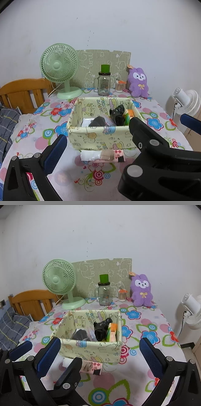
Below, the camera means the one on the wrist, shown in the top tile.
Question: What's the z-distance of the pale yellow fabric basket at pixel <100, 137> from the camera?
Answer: 21.5 centimetres.

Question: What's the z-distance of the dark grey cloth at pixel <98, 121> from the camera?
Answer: 25.2 centimetres.

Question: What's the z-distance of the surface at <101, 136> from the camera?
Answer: 21.3 centimetres.

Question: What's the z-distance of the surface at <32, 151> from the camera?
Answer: 22.1 centimetres.

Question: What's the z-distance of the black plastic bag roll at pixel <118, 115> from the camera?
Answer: 25.9 centimetres.

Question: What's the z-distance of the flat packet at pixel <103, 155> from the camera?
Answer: 20.9 centimetres.

